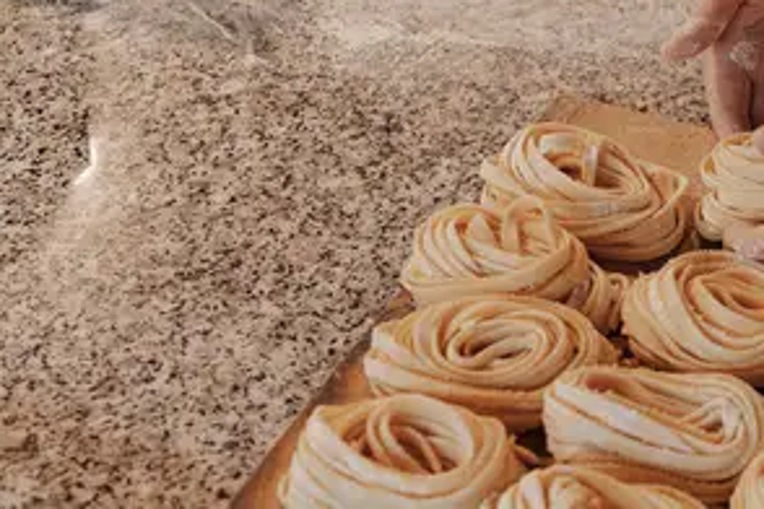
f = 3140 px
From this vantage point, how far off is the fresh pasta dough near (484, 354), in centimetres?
roughly 160.4 cm
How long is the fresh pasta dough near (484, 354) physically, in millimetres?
roughly 128 mm
